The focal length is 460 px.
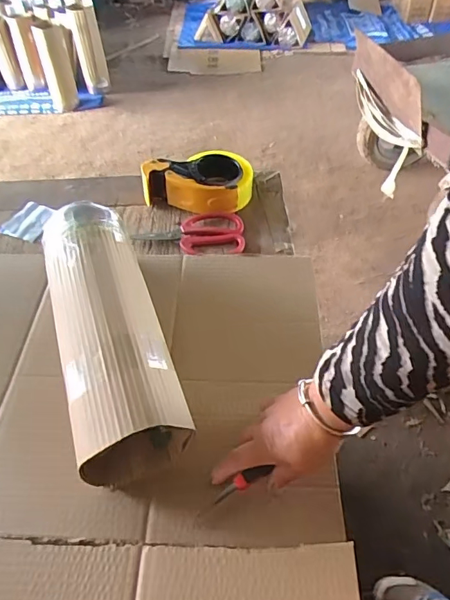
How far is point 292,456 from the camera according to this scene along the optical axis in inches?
16.98

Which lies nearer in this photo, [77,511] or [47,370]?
[77,511]

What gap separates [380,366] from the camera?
1.195ft

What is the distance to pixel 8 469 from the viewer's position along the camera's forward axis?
50.1cm

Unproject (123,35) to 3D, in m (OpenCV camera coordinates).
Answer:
(-0.537, -1.397, 2.408)

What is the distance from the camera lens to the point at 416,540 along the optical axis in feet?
3.33

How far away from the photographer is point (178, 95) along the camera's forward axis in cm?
223.8

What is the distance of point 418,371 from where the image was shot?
0.35 meters

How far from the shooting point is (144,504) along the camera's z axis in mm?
471

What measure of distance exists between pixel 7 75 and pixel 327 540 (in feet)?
7.09

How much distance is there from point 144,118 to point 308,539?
1.96m

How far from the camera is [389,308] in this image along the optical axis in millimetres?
348

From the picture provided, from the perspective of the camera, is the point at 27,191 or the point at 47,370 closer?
the point at 47,370

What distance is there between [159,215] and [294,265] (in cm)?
24.1

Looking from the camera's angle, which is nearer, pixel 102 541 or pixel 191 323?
pixel 102 541

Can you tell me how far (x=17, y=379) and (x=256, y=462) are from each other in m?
0.31

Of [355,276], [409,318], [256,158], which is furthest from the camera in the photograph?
[256,158]

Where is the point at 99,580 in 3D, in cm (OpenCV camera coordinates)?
(-11.4, 25.5, 42.6)

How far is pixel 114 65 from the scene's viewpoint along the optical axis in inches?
89.33

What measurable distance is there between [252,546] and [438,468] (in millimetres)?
868

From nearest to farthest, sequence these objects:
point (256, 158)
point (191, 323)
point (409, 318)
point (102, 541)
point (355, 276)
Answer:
1. point (409, 318)
2. point (102, 541)
3. point (191, 323)
4. point (355, 276)
5. point (256, 158)

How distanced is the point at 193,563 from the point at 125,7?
9.140ft

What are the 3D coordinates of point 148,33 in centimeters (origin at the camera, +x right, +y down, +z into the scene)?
(-41.2, -144.1, 247.2)
